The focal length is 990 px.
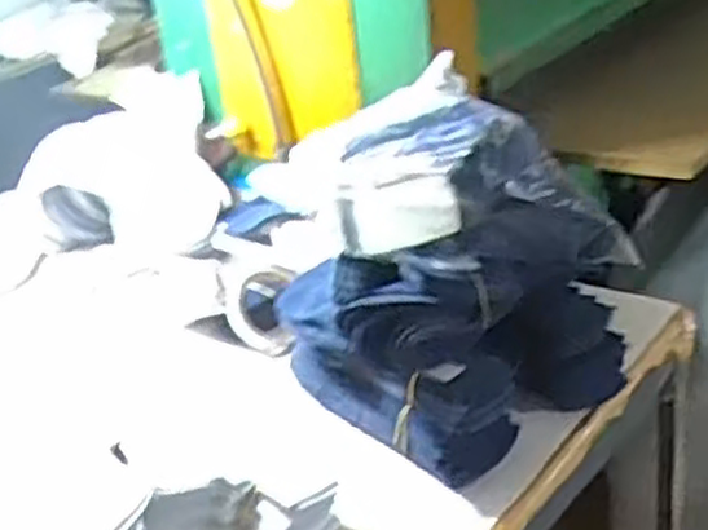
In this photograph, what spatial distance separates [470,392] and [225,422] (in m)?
0.694

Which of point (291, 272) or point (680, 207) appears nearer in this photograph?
point (291, 272)

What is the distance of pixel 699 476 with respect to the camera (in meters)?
1.346

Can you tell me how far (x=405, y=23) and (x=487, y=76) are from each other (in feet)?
0.655

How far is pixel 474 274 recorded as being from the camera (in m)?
0.866

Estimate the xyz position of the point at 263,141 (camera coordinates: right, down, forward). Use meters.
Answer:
(-0.131, -0.179, 1.424)

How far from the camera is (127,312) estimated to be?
4.667ft

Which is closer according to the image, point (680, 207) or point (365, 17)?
point (365, 17)

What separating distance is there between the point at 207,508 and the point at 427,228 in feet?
0.998

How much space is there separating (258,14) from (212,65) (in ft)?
0.415

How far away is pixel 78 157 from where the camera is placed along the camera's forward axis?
4.401 feet

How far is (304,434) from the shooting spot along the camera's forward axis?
143.3 centimetres

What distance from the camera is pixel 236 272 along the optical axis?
1.254 metres

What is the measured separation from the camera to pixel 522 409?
0.900 meters

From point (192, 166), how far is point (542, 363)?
0.616 meters

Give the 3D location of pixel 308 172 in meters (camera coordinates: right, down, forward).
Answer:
(-0.044, -0.089, 0.952)

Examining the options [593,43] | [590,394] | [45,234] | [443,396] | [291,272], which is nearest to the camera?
[443,396]

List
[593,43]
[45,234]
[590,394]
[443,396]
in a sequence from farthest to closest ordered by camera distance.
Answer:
1. [593,43]
2. [45,234]
3. [590,394]
4. [443,396]

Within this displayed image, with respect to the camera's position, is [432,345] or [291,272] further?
[291,272]

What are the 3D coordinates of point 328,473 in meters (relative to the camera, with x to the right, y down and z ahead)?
(-0.037, 0.297, 1.404)

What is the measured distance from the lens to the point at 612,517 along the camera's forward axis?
150.6 cm

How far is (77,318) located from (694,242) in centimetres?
90.8

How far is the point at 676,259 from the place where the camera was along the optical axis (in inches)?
58.36
